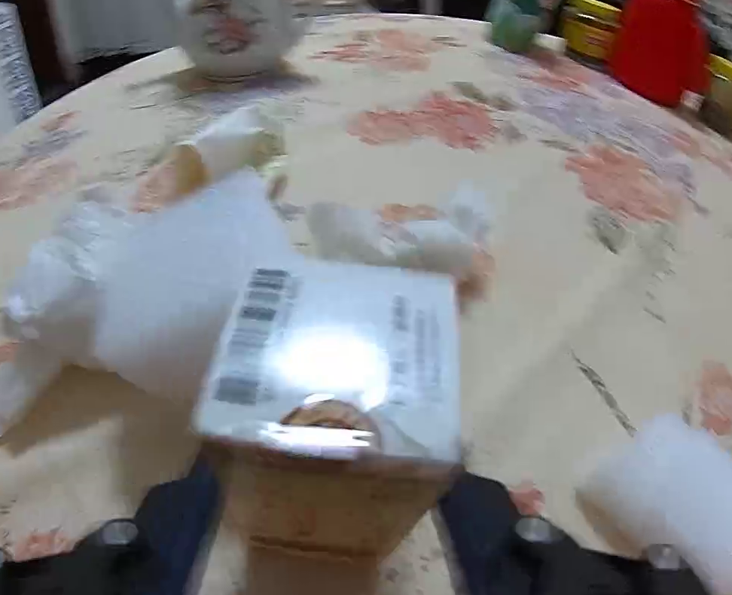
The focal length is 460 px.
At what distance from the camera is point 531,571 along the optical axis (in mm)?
69

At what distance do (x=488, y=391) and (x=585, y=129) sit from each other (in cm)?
35.7

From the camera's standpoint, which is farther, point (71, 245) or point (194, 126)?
point (194, 126)

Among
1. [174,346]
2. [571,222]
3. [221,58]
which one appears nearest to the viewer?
[174,346]

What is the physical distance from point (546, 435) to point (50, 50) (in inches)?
140.65

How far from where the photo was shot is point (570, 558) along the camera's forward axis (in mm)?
68

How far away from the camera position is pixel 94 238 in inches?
6.62

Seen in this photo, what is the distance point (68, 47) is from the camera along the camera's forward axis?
2493 millimetres

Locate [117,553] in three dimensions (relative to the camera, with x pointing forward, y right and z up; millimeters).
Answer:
(63, -43, -44)

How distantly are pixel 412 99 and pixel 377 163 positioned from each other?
14.0 centimetres

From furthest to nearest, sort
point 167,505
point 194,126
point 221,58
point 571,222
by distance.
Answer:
point 221,58 → point 194,126 → point 571,222 → point 167,505

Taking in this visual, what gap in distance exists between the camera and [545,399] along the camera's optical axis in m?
0.205

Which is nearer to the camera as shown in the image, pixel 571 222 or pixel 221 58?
pixel 571 222

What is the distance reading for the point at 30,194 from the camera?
11.92 inches

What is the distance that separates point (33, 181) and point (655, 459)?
467mm

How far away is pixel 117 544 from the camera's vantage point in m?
0.065

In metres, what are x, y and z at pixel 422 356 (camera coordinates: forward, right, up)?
(0.095, 0.012, -0.012)

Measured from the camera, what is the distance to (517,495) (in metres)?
0.171

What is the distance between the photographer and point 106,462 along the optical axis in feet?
0.545

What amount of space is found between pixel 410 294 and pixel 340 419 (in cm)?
3.7

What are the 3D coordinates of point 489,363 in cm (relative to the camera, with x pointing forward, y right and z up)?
(21.8, 6.0, -3.1)

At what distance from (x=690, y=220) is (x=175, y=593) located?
1.434 ft

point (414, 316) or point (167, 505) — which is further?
point (414, 316)
